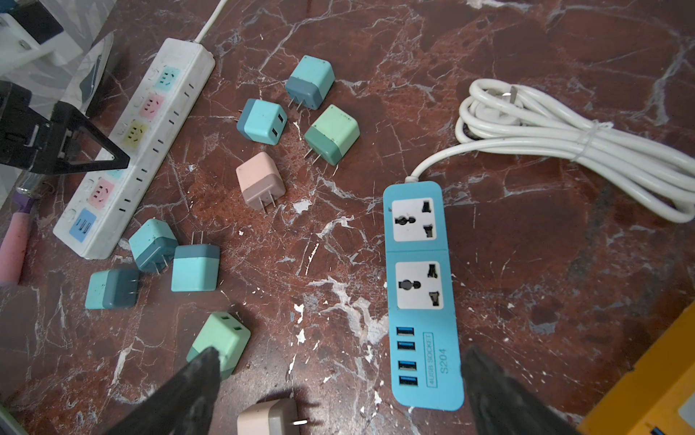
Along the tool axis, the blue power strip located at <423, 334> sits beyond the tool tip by 6.6 centimetres.
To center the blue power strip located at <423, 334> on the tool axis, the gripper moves 6.2 centimetres right and 6.6 centimetres down.
